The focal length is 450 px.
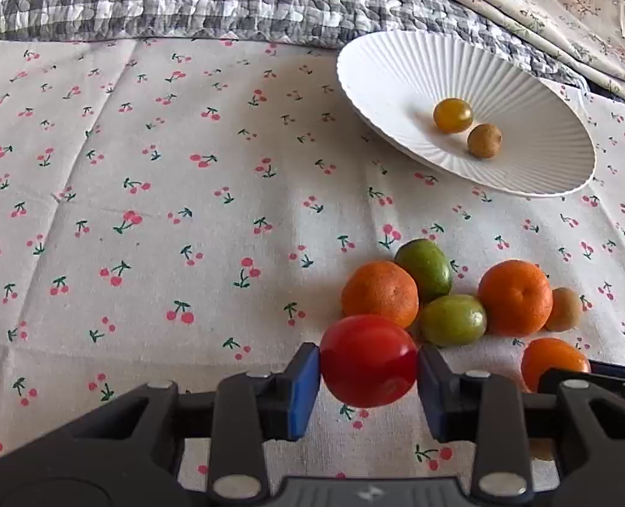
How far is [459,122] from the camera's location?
1.074 ft

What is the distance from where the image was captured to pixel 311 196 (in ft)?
0.895

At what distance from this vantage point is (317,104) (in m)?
0.336

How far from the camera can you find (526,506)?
0.053 m

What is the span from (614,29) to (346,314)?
0.604 meters

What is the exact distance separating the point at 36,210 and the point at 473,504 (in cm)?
27.1

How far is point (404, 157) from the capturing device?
0.313 metres

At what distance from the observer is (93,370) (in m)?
0.188

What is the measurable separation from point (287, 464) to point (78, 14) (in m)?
0.414

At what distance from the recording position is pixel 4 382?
0.173m

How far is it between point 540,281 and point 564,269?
0.072 m

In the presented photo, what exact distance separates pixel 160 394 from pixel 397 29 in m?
0.409

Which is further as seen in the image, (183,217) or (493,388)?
(183,217)

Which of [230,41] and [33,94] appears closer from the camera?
[33,94]

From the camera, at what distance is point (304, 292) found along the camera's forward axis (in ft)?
0.753

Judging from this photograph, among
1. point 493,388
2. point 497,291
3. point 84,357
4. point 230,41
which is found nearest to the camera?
point 493,388

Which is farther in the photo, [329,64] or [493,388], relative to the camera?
[329,64]

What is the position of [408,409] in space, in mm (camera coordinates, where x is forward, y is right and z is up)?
(198, 43, -73)

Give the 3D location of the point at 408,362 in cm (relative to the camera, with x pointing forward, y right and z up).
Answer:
(14.2, 3.1, -3.6)

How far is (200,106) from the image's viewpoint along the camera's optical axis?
31.5cm

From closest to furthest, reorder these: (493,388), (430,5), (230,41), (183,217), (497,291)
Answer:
1. (493,388)
2. (497,291)
3. (183,217)
4. (230,41)
5. (430,5)

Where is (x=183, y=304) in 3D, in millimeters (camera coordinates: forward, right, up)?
(219, -65, -25)

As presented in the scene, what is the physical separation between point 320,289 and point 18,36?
0.394m
